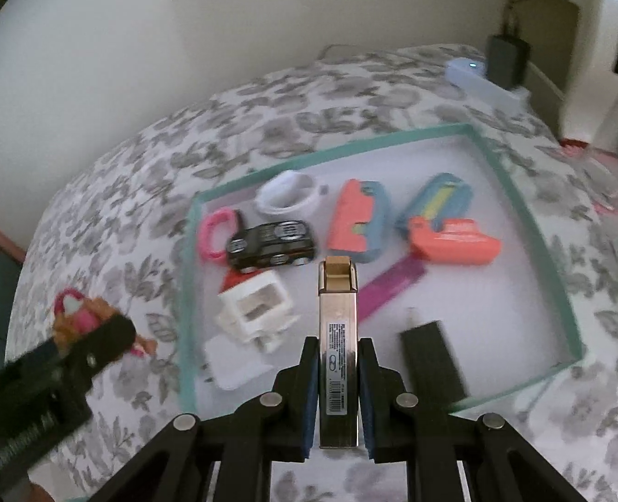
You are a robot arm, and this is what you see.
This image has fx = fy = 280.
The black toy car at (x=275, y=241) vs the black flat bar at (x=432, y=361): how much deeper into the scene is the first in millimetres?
Just about 76 millimetres.
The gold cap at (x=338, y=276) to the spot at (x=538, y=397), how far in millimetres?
That's roughly 174 millimetres.
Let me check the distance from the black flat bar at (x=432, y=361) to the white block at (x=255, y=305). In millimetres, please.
121 millimetres
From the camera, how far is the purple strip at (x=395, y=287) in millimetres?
Looks like 193 millimetres.
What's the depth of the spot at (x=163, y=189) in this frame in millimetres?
It's 364 millimetres away.
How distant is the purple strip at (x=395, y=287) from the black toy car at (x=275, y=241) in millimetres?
About 94 millimetres.
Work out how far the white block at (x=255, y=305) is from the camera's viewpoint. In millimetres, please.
The white block at (x=255, y=305) sits about 194 millimetres away.
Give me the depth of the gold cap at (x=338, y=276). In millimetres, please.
Roughly 121 millimetres.
